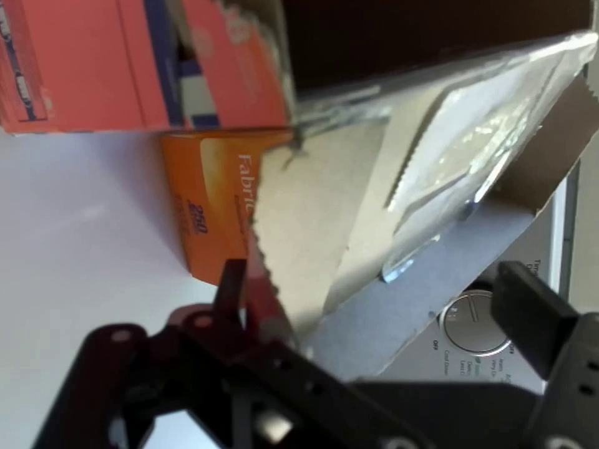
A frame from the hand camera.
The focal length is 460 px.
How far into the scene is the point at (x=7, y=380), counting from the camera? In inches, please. 10.1 in.
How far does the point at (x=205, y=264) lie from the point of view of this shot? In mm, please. 315 mm.
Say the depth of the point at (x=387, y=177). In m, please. 0.142 m.
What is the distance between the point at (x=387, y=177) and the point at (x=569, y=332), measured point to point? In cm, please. 6.4 cm.
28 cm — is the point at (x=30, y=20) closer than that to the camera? Yes.
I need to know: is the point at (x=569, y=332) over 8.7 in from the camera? No.
